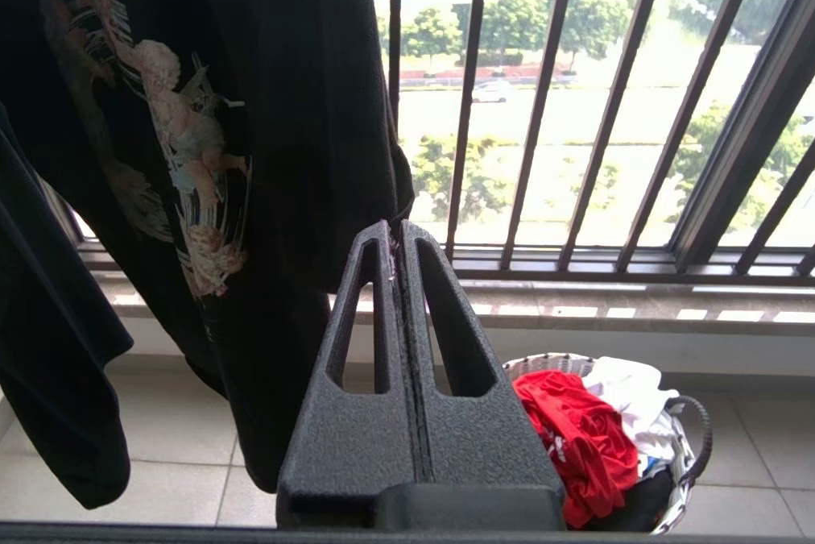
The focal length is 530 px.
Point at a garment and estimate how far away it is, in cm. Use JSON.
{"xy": [577, 424], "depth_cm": 78.3}
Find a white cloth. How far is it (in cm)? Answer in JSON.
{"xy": [623, 381], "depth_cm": 89.4}
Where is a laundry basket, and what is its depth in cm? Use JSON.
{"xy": [573, 363], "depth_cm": 95.8}
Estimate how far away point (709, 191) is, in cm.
103.0
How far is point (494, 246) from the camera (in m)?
1.173
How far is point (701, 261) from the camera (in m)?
1.122
